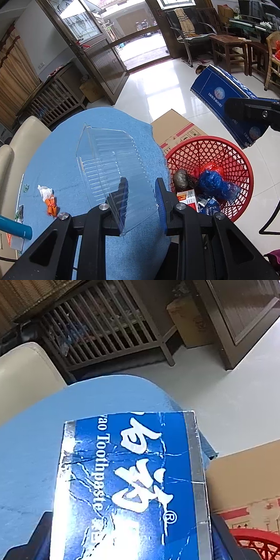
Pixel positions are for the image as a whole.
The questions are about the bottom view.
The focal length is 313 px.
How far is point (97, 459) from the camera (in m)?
0.119
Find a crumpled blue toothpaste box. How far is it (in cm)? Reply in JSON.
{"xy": [132, 515], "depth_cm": 10.7}
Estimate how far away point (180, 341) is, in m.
2.411
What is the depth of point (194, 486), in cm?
11.1
